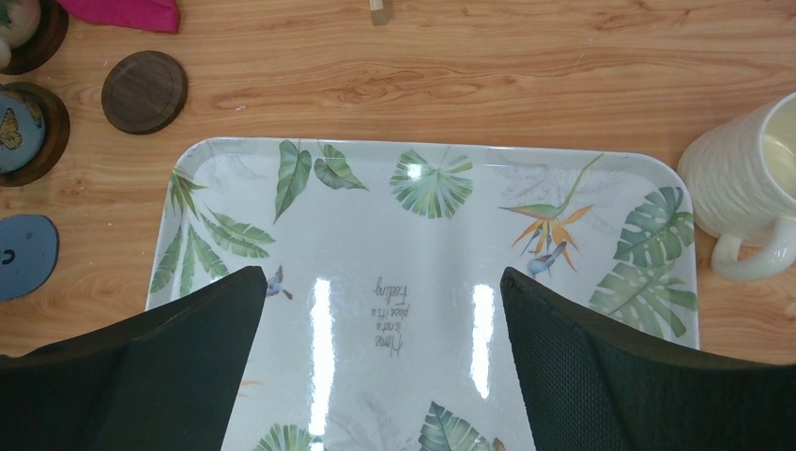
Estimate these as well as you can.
(1) Looking through the wrist camera, on which side of the gripper would you not find the cream mug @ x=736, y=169: right or left?
A: right
B: left
Solution: B
(2) Measuring the cream mug's sideways offset from the gripper along the camera's left-to-right axis, is it negative or positive?
A: negative
B: positive
Solution: B
(3) As a diptych made by cutting this image in two, which panel omits the dark coaster @ x=28, y=234, right or left?
A: right
B: left
Solution: A
